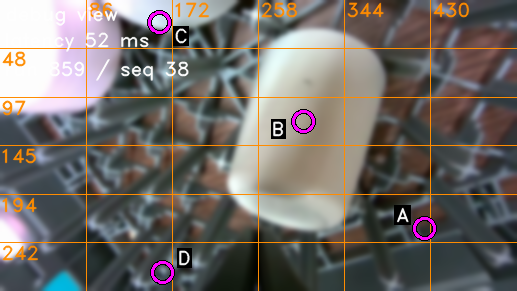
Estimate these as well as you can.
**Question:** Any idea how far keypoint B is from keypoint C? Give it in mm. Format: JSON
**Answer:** {"value_mm": 101}

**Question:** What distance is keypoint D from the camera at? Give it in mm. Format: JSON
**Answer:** {"value_mm": 281}

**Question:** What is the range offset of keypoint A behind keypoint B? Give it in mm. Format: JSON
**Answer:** {"value_mm": 107}

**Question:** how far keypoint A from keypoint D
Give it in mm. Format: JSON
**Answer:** {"value_mm": 260}

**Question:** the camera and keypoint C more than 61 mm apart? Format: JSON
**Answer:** {"value": true}

